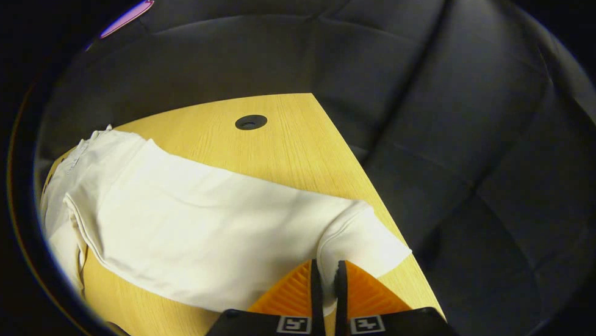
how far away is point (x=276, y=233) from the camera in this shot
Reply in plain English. 170 mm or so.
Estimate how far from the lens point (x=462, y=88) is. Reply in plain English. Roughly 255 mm from the viewpoint.
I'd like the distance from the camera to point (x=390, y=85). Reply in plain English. Close to 386 mm.
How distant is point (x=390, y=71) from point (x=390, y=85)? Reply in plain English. Around 40 mm, point to point.
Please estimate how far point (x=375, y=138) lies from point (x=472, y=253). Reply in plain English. Around 425 mm, point to point.
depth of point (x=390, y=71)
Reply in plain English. Roughly 366 mm.
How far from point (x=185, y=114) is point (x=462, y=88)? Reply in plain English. About 588 mm apart.
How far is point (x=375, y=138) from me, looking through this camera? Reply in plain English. Somewhere near 479 mm.
